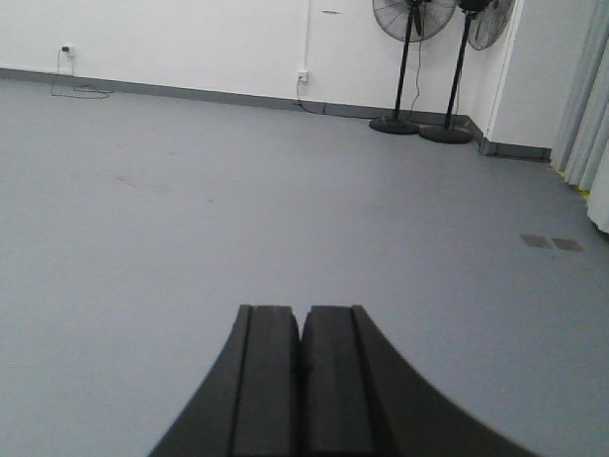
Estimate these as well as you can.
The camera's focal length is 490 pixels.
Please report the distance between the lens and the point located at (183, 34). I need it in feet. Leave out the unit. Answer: 12.8
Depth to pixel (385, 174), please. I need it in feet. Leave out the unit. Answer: 9.3
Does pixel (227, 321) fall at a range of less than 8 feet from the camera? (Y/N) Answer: Y
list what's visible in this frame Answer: Two black gripper fingers, a grey floor, white walls, two standing fans, and some cables and outlets along the wall.
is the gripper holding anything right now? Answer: No, nothing between the fingers.
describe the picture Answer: A mostly empty room with a smooth grey floor and white walls, two pedestal fans at the back right, and black gripper fingers at the bottom of the view.
